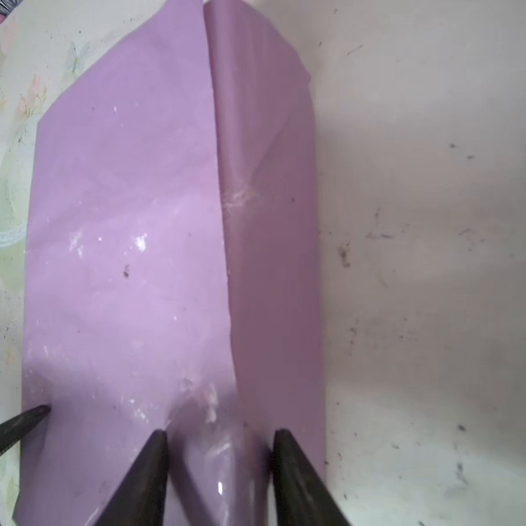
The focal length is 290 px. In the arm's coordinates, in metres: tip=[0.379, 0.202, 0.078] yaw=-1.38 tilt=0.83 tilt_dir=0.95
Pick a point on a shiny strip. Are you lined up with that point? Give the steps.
Shiny strip: pixel (219, 489)
Spot straight below the gripper: (216, 447)
Error right in the image ~ 0.008 m
Error up in the image ~ -0.005 m
Image right, in the arm's axes = (cos(yaw), sin(yaw)) = (cos(-1.38), sin(-1.38)) = (0.190, -0.982)
Image up, in the arm's axes = (-sin(yaw), cos(yaw)) = (0.982, 0.190)
Move = error right * image right + error up * image up = 0.008 * (0.190, -0.982) + (-0.005) * (0.982, 0.190) = (-0.003, -0.009) m
New position = tip + move = (0.379, 0.202) + (-0.003, -0.009) = (0.376, 0.193) m
Distance to move = sqrt((-0.003)**2 + (-0.009)**2) = 0.009 m
Lined up (within 0.02 m)? 0.009 < 0.02, so yes
